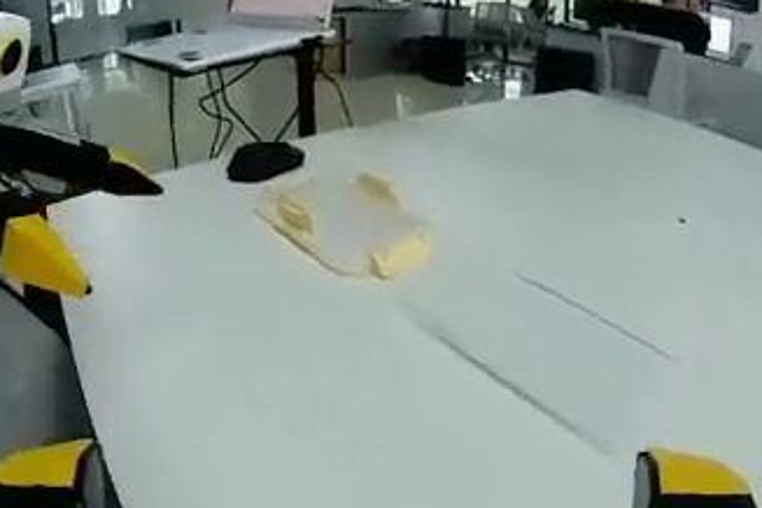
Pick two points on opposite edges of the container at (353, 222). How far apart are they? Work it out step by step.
Actual size ≈ 14.8 cm
Edges: (273, 226), (429, 226)
Size in pixels = 429 - 273 = 156 px
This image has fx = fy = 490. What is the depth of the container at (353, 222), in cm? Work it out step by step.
Distance from the camera = focal length * actual size / size in pixels = 490 * 14.8 / 156 = 46.5 cm
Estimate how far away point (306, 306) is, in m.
0.360
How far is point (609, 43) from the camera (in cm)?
197.5
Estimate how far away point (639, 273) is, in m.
0.393
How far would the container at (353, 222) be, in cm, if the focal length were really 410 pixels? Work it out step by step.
Distance from the camera = focal length * actual size / size in pixels = 410 * 14.8 / 156 = 38.9 cm
